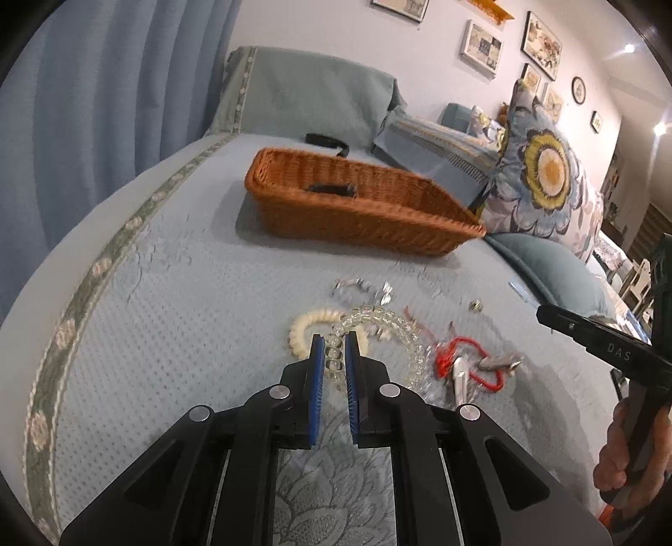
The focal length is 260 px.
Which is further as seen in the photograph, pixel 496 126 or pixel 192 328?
pixel 496 126

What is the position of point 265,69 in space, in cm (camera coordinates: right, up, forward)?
(-30.7, 91.0, 82.7)

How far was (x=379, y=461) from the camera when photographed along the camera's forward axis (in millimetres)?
118

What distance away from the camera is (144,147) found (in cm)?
48.8

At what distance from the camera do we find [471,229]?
27.1cm

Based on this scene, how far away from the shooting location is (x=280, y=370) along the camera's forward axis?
152 mm

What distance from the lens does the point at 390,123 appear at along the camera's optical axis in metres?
1.012

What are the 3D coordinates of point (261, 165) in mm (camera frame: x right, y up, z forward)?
(-85, 128, 268)

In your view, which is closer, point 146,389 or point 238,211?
point 146,389

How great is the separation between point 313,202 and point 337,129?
993 millimetres

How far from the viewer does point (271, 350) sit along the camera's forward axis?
16.2 centimetres

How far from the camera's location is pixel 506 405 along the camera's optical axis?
159mm

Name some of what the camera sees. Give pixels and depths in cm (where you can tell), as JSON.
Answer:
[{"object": "woven brown basket", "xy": [361, 219], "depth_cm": 25.0}, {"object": "silver clip", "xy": [460, 374], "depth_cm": 16.5}, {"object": "cream coil hair tie", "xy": [304, 323]}, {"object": "silver chain", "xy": [357, 290]}, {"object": "clear beaded bracelet", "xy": [391, 324]}, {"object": "floral pillow", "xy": [546, 168]}]

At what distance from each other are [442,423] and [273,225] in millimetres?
240

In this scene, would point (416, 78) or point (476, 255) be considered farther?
point (416, 78)

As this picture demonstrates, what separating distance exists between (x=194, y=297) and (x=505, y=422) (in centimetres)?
26.3

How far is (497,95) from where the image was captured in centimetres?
112.7

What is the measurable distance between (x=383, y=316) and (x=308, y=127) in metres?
1.095
